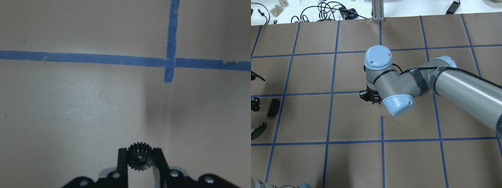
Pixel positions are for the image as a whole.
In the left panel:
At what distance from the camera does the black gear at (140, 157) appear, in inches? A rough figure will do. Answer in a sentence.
Relative to the camera, the black gear at (140, 157) sits at a depth of 6 in.
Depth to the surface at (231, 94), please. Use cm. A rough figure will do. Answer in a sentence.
Looking through the camera, the surface at (231, 94) is about 20 cm away.
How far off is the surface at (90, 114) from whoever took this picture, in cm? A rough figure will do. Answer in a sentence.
The distance between the lens and the surface at (90, 114) is 21 cm.
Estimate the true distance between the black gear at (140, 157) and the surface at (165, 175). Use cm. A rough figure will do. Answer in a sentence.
The distance from the black gear at (140, 157) to the surface at (165, 175) is 4 cm.
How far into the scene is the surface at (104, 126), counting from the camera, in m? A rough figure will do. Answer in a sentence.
Measured from the camera, the surface at (104, 126) is 0.22 m away.
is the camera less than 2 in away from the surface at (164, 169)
No
